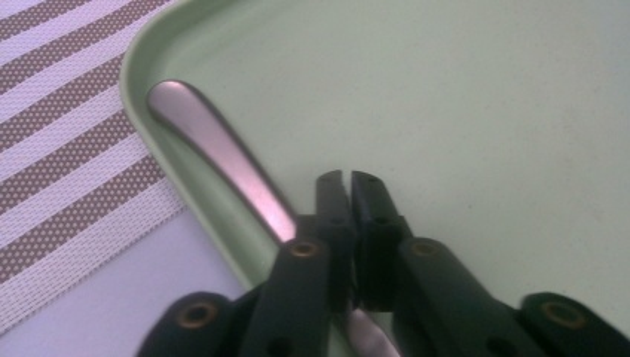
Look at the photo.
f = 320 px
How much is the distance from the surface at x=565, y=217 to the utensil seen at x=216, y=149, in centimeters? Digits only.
13.2
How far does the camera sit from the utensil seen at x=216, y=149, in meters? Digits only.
0.117
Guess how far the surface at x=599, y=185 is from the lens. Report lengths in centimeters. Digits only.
12.4
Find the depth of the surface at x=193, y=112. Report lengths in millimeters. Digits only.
120
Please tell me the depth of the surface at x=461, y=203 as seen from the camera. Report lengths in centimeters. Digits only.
12.0
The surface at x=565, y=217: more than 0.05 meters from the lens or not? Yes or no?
yes
